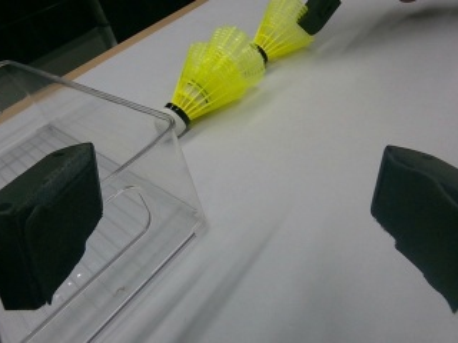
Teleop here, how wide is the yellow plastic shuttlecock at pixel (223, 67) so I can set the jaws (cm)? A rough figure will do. About 6 cm, judging by the image.
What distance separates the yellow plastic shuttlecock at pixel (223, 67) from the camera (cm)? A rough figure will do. The yellow plastic shuttlecock at pixel (223, 67) sits about 27 cm away.
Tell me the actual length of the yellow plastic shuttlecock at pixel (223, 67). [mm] Maybe 86 mm.
